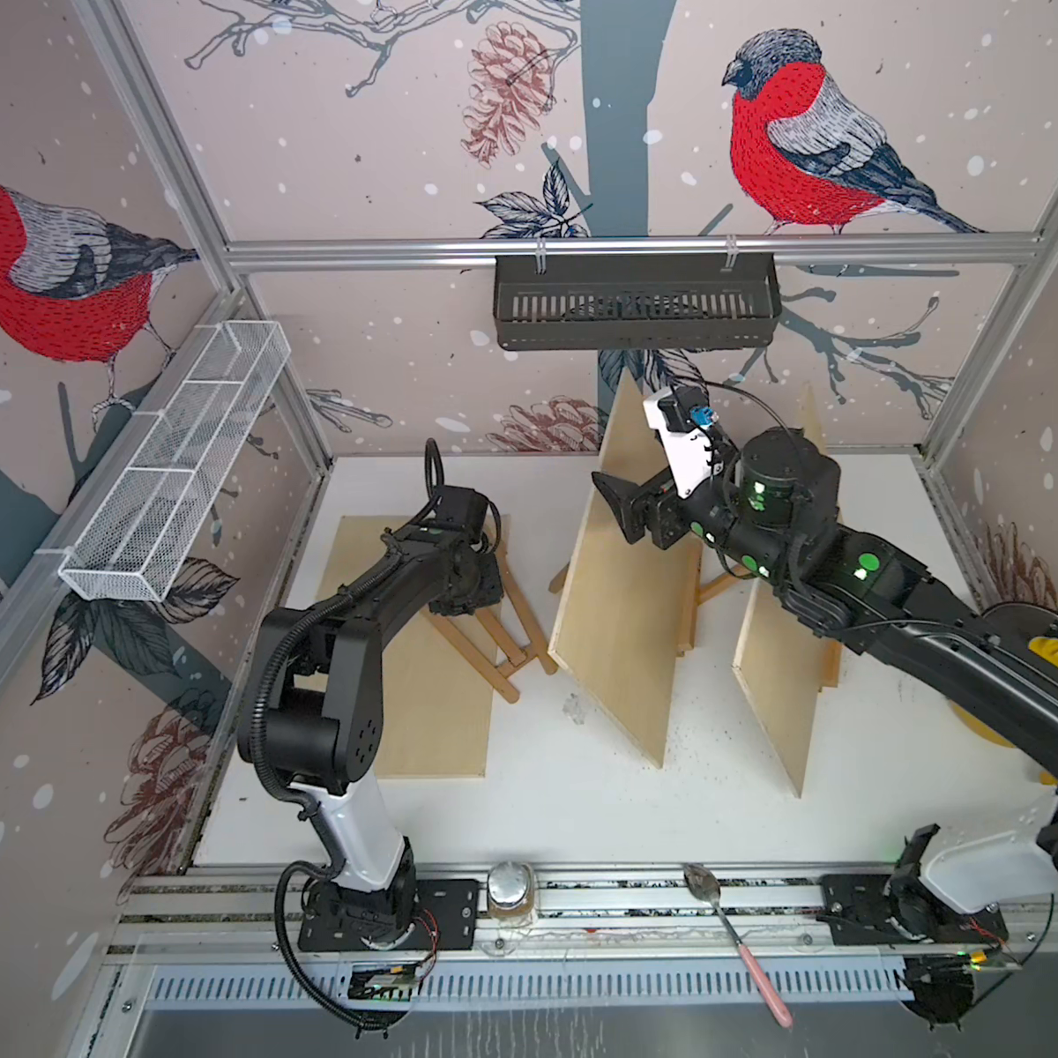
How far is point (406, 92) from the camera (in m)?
0.814
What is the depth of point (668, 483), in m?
0.563
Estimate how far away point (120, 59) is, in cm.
74.1
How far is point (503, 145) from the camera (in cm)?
86.5
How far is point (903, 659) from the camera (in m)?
0.467
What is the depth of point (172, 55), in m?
0.774
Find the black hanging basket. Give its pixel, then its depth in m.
(537, 307), 0.949 m
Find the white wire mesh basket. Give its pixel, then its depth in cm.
(137, 538), 72.0 cm
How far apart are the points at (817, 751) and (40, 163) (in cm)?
110.6
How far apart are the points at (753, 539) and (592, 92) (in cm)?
64.7
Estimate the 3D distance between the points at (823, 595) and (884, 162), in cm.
71.0
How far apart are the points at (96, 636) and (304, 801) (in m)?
0.408
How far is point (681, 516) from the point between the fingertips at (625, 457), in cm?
10.8
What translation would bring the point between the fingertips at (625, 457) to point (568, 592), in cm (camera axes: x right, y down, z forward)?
-5.9, 13.9, 1.2
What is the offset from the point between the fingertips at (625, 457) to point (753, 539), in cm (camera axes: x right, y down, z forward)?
9.9, 7.8, -12.6
